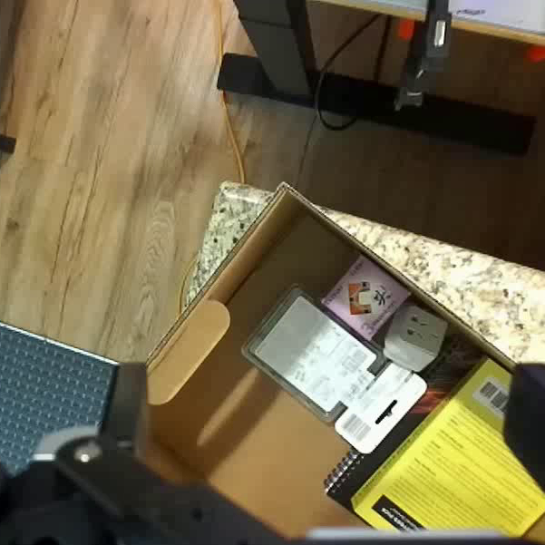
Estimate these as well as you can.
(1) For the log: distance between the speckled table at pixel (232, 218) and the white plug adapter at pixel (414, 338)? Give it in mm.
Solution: They're about 225 millimetres apart.
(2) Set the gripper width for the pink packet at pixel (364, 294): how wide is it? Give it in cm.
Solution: 6.0 centimetres
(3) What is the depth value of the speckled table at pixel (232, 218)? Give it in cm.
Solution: 70.8 centimetres, roughly.
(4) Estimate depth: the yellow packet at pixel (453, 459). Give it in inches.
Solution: Somewhere near 26.4 inches.
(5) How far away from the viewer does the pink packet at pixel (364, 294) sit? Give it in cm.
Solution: 64.3 centimetres or so.
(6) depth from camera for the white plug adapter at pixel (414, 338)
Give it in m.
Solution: It's roughly 0.651 metres from the lens.
